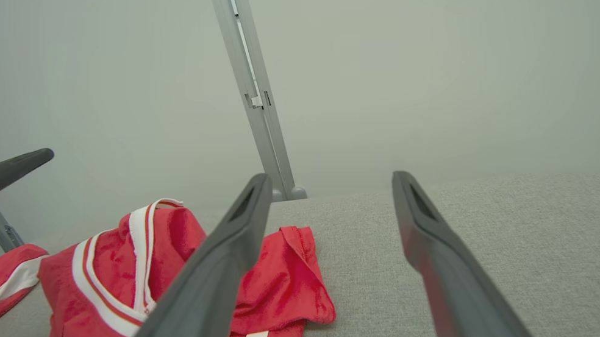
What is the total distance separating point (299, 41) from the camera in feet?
2.14

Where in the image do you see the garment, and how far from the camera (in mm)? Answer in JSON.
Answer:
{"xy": [114, 269], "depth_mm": 264}

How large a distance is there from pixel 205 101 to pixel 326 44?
1.081 ft

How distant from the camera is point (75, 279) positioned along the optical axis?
0.25 meters

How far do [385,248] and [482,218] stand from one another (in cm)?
12.3

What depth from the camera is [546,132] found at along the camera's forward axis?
630 millimetres

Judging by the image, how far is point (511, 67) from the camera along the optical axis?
1.937ft

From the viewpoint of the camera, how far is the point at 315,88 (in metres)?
0.69

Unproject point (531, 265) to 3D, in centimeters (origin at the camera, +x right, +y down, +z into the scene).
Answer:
(21.3, 9.0, 26.2)

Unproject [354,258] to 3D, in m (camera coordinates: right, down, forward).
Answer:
(0.060, 0.098, 0.325)

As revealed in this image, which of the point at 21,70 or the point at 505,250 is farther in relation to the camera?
the point at 21,70

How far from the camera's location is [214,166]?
830mm

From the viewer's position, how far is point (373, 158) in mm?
736

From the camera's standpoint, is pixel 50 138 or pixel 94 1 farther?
pixel 50 138

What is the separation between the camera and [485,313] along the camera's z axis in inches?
2.41

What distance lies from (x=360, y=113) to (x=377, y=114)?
0.136 ft

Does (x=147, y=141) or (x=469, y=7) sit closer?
(x=469, y=7)

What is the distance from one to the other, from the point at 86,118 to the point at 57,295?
747mm
